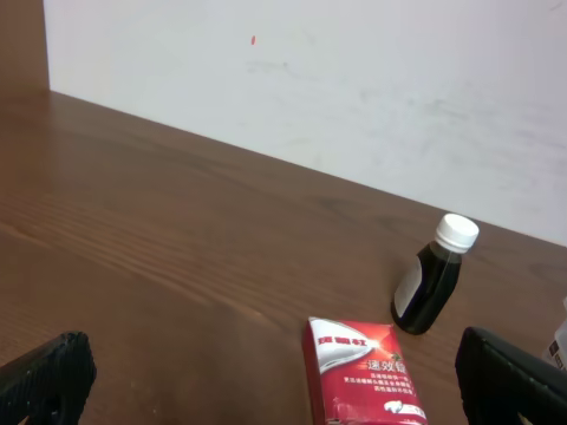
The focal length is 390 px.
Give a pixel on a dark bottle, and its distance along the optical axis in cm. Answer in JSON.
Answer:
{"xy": [431, 281], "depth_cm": 33.3}

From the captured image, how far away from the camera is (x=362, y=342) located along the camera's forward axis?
284 mm

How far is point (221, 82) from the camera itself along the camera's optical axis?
1.926 ft

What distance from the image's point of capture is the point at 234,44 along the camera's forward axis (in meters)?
0.557

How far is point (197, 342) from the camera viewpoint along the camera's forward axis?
0.295 meters

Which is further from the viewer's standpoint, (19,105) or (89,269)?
(19,105)

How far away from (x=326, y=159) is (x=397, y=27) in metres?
0.205

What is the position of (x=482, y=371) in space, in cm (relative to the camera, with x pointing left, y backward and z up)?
(-4.1, -8.0, -3.3)

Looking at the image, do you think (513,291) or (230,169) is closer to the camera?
(513,291)

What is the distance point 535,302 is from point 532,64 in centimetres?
29.1

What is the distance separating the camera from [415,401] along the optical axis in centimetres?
24.8

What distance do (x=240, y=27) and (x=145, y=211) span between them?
30.5 cm

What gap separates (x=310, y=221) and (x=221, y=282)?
0.167m

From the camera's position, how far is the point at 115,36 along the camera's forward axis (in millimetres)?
592

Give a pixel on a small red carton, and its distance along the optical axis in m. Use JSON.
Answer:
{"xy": [365, 372], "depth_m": 0.261}

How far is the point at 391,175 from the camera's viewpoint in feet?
1.940

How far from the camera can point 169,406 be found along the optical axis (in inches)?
9.74

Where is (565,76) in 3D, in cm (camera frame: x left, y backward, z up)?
(-34.8, -48.6, 16.9)

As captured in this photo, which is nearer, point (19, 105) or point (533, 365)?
point (533, 365)
